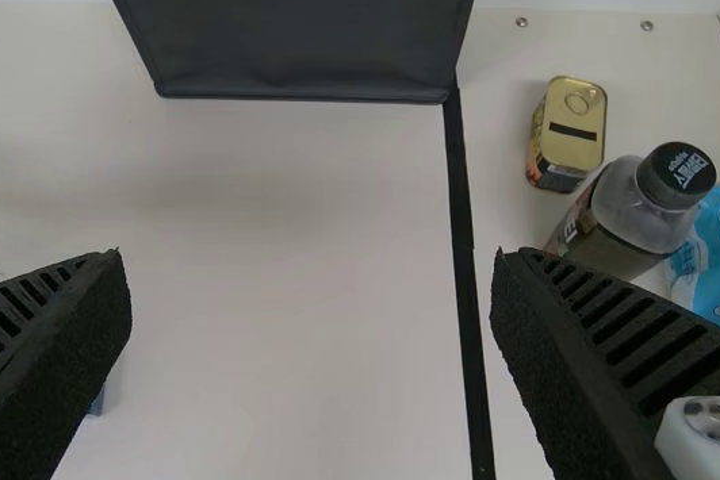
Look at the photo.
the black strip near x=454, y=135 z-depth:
20.8 inches
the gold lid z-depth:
19.0 inches
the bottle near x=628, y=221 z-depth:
13.6 inches
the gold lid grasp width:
2.2 inches
